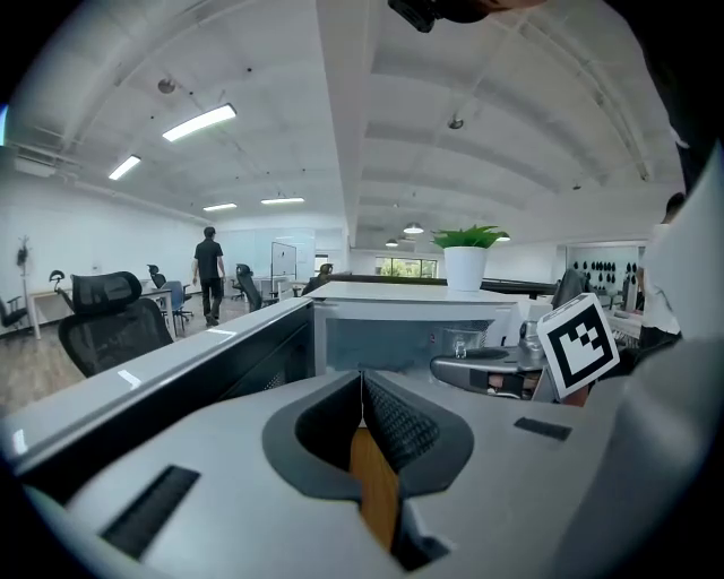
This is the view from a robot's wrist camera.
sensor-to-pixel (291, 171) distance (feet)	14
camera depth of pixel (341, 171) (feet)	6
viewer distance to pixel (303, 189) (feet)	18
more distant of pixel (406, 296) / pixel (368, 139)	pixel (368, 139)
camera depth of pixel (295, 226) (feet)	19
pixel (309, 176) z distance from camera (feet)	15
